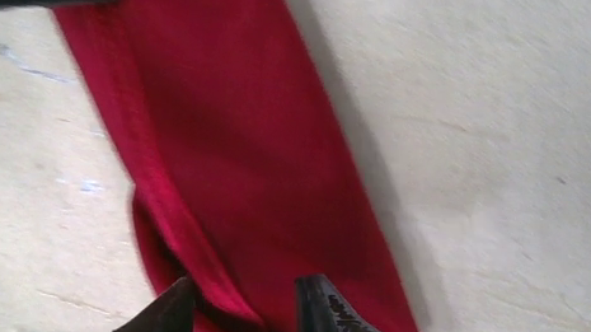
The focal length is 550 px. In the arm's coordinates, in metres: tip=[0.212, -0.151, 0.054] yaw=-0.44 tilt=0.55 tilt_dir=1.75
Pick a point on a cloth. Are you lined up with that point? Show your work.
Cloth: at (252, 206)
Where the gripper would land: (292, 234)
Gap right in the image ≈ -0.013 m
Gap up in the image ≈ 0.009 m
Image right, in the arm's axes = (cos(yaw), sin(yaw)) = (cos(-0.44), sin(-0.44)) = (0.905, -0.426)
Image up, in the arm's axes = (-sin(yaw), cos(yaw)) = (0.426, 0.905)
Move = gap right · image right + gap up · image up = -0.013 · (0.905, -0.426) + 0.009 · (0.426, 0.905) = (-0.008, 0.014) m
Target = tip + move = (0.212, -0.151) + (-0.008, 0.014) = (0.204, -0.137) m
Length of the move = √((-0.008)² + 0.014²) = 0.016 m
Lined up (within 0.02 m)? 0.016 < 0.02, so yes
